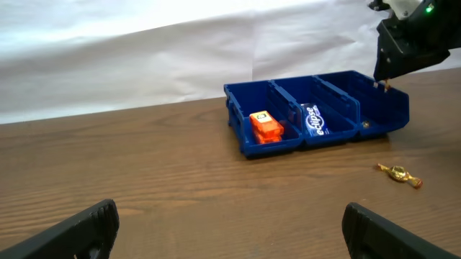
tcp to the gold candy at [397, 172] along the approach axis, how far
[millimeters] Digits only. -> 217
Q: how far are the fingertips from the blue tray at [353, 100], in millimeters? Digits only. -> 372
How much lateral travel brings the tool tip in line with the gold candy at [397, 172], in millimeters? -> right 236
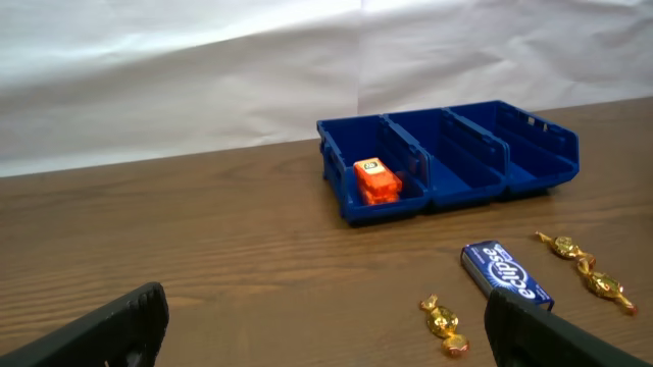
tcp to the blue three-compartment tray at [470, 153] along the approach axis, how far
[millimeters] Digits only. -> 359
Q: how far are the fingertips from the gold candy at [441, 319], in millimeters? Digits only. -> 215
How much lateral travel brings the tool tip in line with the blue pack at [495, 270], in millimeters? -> right 148
